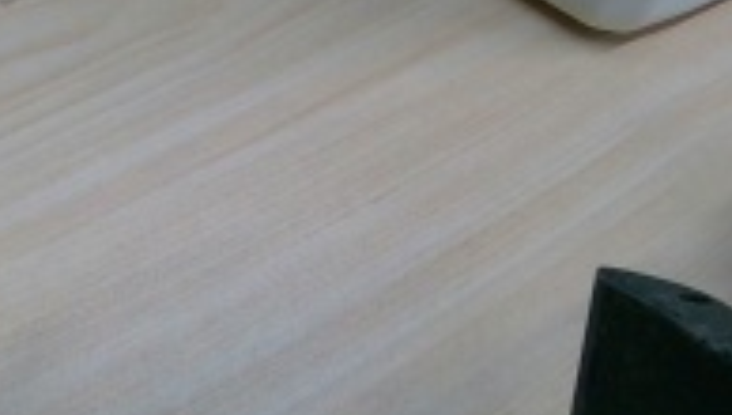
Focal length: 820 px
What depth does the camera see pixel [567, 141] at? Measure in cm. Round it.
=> Approximately 19 centimeters
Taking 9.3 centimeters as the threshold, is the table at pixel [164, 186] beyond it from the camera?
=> Yes
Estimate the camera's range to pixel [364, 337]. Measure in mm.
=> Approximately 151 millimeters
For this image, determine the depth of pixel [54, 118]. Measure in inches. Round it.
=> Approximately 7 inches
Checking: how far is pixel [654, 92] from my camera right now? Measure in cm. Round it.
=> Approximately 21 centimeters
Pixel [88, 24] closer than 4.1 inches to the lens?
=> No
